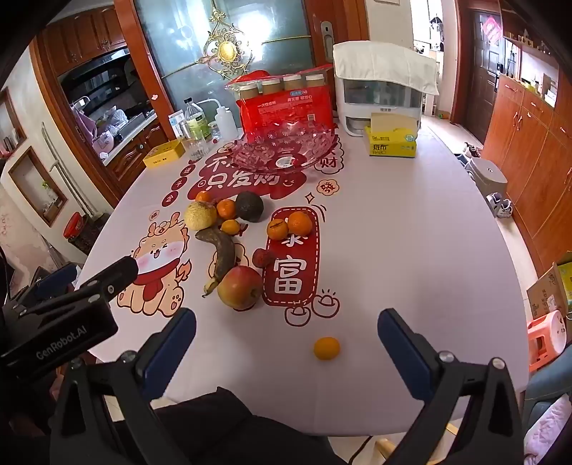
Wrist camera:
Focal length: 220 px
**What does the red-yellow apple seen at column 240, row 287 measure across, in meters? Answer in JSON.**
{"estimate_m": 0.059}

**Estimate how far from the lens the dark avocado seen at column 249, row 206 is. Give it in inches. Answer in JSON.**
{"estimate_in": 15.8}

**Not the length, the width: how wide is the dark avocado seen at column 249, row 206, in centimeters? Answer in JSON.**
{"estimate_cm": 5.9}

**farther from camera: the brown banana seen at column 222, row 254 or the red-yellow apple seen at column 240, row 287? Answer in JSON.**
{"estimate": "brown banana"}

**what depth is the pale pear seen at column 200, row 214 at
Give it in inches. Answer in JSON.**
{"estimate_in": 15.7}

